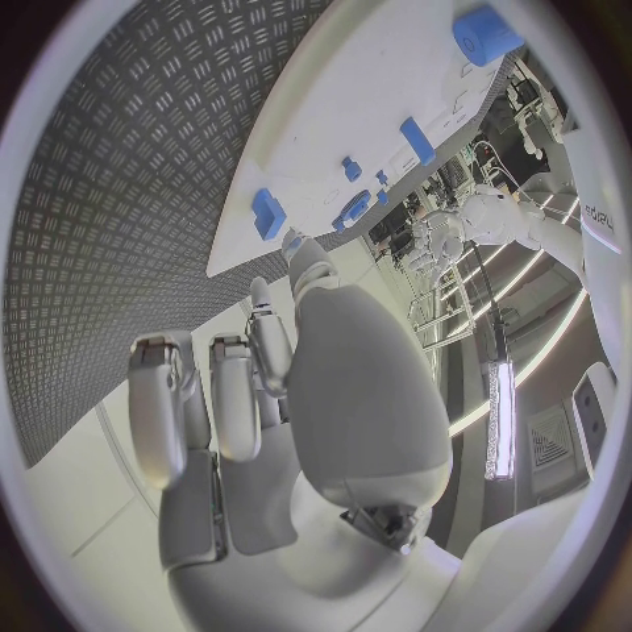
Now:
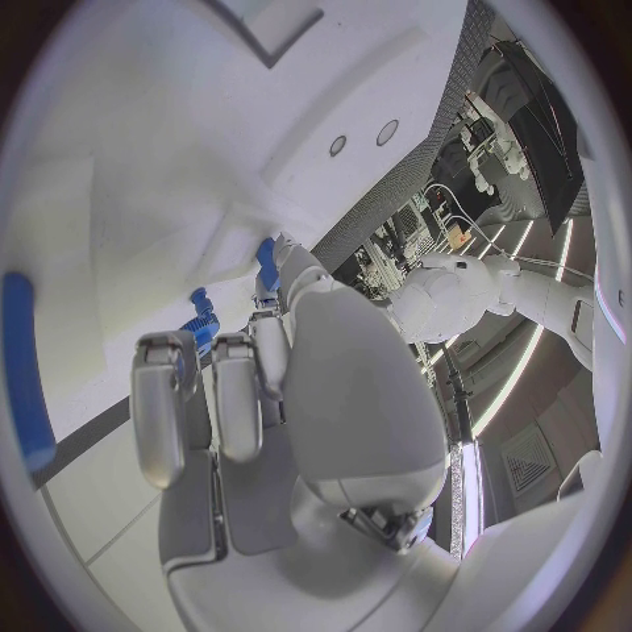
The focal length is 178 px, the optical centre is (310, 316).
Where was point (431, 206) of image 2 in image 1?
[478, 160]
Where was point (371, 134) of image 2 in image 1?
[455, 118]
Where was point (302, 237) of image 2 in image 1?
[414, 160]
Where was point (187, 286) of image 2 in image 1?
[382, 164]
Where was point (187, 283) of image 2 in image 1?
[384, 162]
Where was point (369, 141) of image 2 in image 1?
[453, 120]
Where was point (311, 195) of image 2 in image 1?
[428, 139]
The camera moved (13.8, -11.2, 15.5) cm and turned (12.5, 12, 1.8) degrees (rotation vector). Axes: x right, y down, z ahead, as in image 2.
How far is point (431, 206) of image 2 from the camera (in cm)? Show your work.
In image 1: (478, 160)
Lens distortion: too large to triangulate
Depth by eye ~ 324.7 cm
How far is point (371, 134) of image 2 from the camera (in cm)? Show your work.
In image 1: (455, 118)
Lens distortion: too large to triangulate
Depth by eye ~ 9.8 cm
